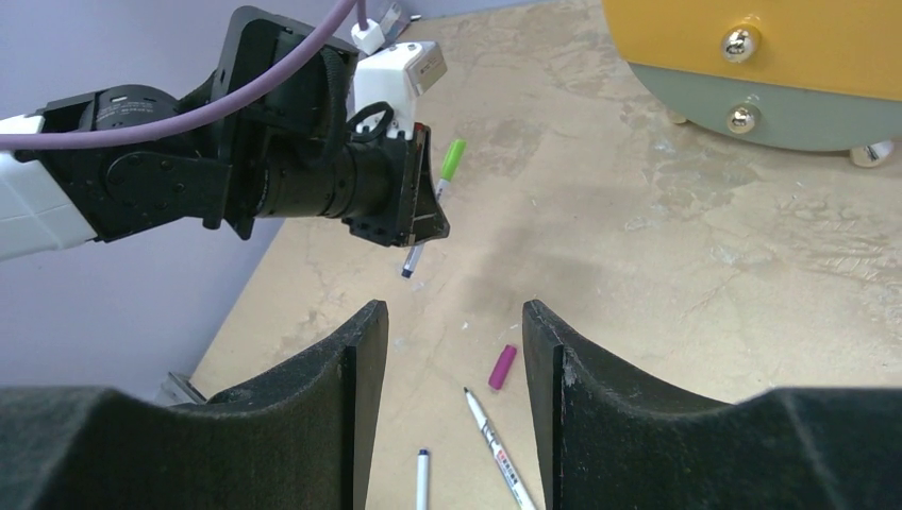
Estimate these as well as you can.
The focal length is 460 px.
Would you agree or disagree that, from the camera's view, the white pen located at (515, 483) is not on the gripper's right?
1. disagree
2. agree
1. disagree
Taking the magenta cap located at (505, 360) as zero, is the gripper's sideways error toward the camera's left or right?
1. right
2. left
2. left
